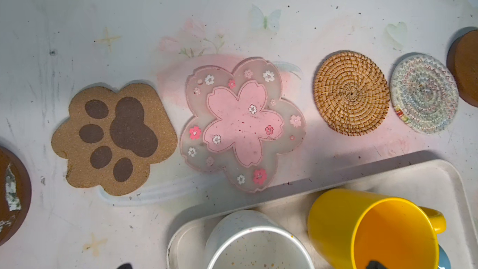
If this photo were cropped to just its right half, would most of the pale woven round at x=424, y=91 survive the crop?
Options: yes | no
yes

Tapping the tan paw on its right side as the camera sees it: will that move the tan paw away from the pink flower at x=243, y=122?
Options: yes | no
yes

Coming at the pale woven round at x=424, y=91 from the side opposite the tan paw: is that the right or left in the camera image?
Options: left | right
right

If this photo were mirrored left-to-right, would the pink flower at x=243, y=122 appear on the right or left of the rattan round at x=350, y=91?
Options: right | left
right

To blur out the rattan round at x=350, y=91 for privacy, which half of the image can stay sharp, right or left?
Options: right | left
left

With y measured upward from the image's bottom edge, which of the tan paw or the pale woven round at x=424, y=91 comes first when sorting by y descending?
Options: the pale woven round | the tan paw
the pale woven round

